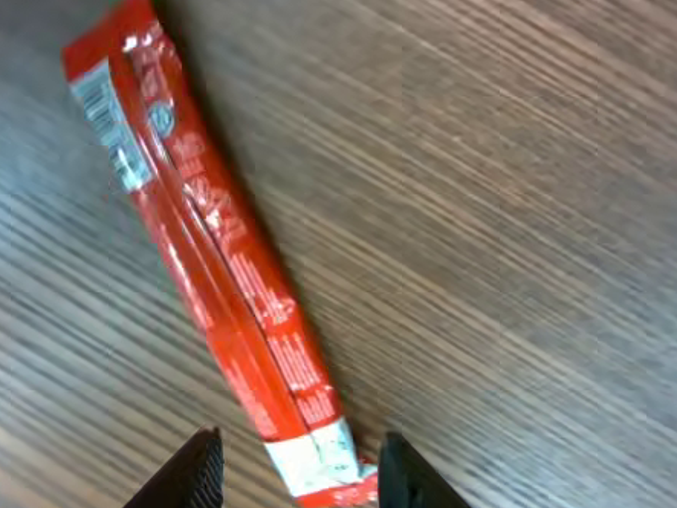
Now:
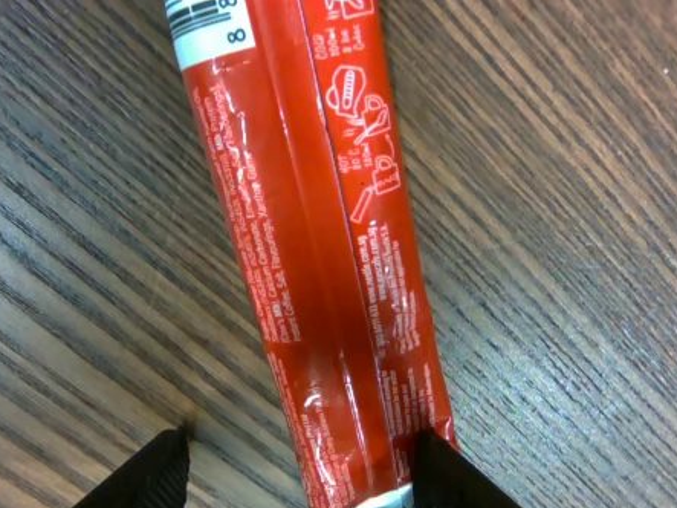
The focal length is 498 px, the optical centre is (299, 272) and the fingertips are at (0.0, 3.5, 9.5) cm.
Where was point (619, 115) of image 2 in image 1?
[435, 169]
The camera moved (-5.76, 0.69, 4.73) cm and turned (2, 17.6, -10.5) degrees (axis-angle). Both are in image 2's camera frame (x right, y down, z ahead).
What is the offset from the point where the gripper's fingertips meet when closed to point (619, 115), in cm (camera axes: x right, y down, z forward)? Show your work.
Same point in image 1: (435, 169)
Lens distortion: small
Corrected for the turn = (435, 169) rotated by (-2, -17.6, 10.5) degrees = (293, 202)
Disparity in x = 293 - 619 = -326 px
Pixels from centre = 293 - 299 = -6 px
Depth = (focal length * move right - pixels from centre * move ahead) / disparity = (498 * (-5.76) - (-6) * 4.73) / (-326) = (-2868.48 - (-28.38)) / (-326) = -2840.1 / (-326) = 8.7 cm
Right of the camera = (x - centre x) * depth / focal length = (619 - 299) * 8.7 / 498 = 5.6 cm
Down from the camera = (y - centre y) * depth / focal length = (115 - 272) * 8.7 / 498 = -2.7 cm
Offset = (right, down, depth) - fingertips = (5.6, -2.7, 8.7) - (0.0, 3.5, 9.5) = (5.6, -6.2, -0.8) cm
Is that point where the fingertips would close? no
